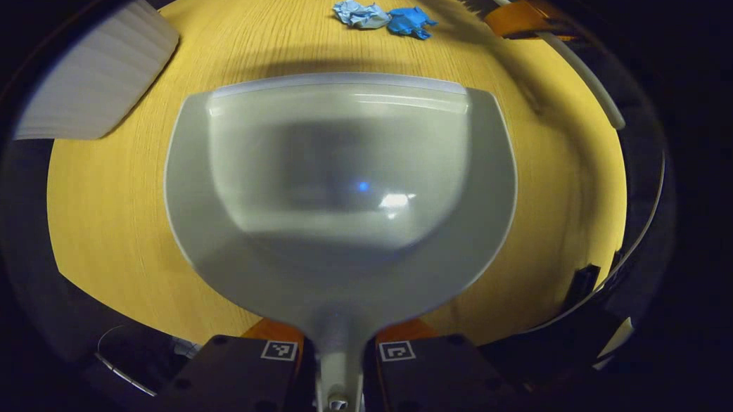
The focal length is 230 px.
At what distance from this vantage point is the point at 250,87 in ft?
0.375

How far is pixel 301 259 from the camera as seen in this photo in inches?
5.15

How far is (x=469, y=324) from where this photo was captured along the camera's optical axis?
0.526ft

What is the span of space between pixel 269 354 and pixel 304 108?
0.147 meters

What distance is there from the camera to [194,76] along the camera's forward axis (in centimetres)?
11.5

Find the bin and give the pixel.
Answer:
(98, 76)

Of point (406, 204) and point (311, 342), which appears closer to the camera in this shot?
point (311, 342)

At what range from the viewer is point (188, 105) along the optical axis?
10.1 cm

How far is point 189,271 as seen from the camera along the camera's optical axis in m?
0.133

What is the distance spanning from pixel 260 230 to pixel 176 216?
5.5 cm

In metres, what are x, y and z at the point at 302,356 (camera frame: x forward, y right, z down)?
(0.068, -0.023, 0.067)

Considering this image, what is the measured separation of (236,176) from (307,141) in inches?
2.05

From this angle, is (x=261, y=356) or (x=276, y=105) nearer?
(x=261, y=356)

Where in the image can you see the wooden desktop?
(105, 203)

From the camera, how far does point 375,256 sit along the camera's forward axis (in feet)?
0.445

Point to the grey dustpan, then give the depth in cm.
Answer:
[338, 189], 13.2 cm

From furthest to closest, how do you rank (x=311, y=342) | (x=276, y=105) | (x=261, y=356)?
(x=276, y=105), (x=311, y=342), (x=261, y=356)

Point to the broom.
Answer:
[579,68]

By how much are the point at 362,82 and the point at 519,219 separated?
6.36 inches

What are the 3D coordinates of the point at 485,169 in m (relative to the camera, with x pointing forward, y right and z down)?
(0.128, 0.076, -0.027)

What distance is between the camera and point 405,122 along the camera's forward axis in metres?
0.131
